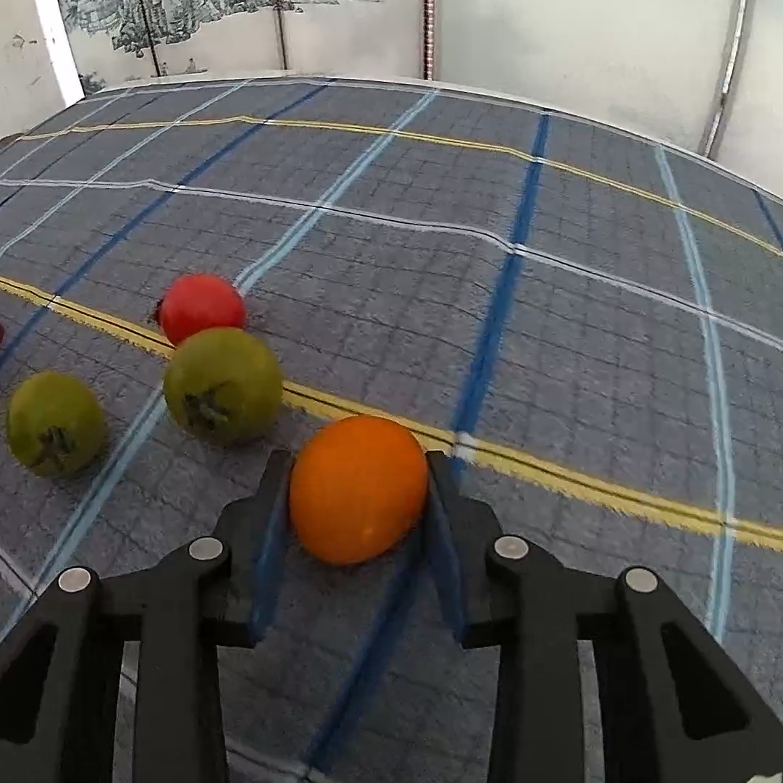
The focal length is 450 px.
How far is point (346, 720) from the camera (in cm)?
8.3
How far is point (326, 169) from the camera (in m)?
0.25
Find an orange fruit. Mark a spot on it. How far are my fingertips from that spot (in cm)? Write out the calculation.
Where the fingertips would meet: pixel (358, 472), depth: about 12.9 cm
Orange fruit: pixel (359, 488), depth: about 9.5 cm
Ahead = object depth - fingertip depth = 9.5 - 12.9 = -3.4 cm
Right of the fingertips: about 0.0 cm
Down from the fingertips: about -0.6 cm
Distance = sqrt(ahead^2 + right^2 + down^2) = sqrt((-3.4)^2 + 0.0^2 + (-0.6)^2) = 3.5 cm
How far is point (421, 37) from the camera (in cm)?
61.8
